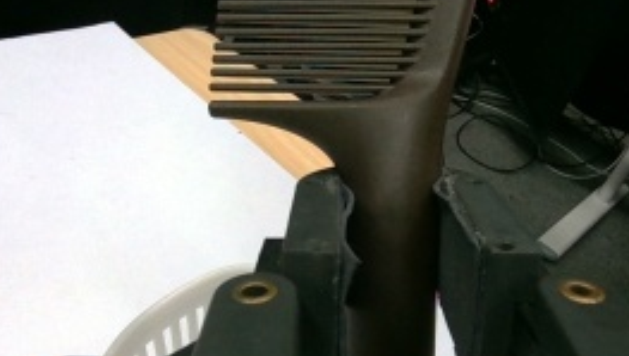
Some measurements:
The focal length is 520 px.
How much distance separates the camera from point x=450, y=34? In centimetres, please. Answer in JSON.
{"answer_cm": 8.9}
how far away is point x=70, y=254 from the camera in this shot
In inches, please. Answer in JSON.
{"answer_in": 11.6}
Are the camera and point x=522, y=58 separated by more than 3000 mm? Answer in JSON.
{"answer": false}
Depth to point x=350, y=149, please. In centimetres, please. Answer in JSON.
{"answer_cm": 9.0}
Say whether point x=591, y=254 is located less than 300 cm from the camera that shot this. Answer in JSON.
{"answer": true}
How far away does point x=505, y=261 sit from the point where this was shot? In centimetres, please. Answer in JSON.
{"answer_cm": 7.0}
